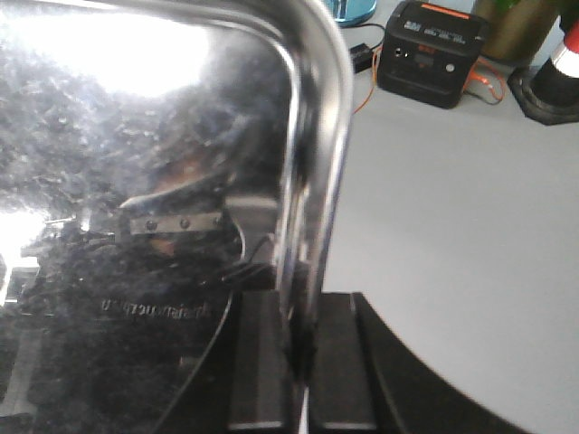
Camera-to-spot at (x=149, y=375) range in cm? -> 15.5 centimeters
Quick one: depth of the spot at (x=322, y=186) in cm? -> 12.3 centimeters
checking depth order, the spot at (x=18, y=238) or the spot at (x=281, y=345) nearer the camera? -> the spot at (x=281, y=345)
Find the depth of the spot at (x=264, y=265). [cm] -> 14.2 centimeters
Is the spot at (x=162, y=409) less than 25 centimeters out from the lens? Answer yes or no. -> yes
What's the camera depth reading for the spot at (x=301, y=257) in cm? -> 12.4 centimeters
